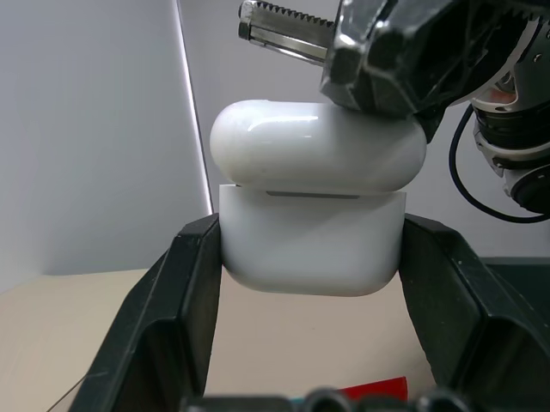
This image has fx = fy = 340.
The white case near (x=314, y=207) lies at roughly 8.2 cm from the camera.
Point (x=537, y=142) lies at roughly 21.5 cm from the camera.
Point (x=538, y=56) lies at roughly 17.9 cm from the camera.
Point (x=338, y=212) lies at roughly 8.2 cm from the camera.
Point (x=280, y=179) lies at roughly 7.5 cm from the camera.
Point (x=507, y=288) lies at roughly 6.2 cm from the camera.
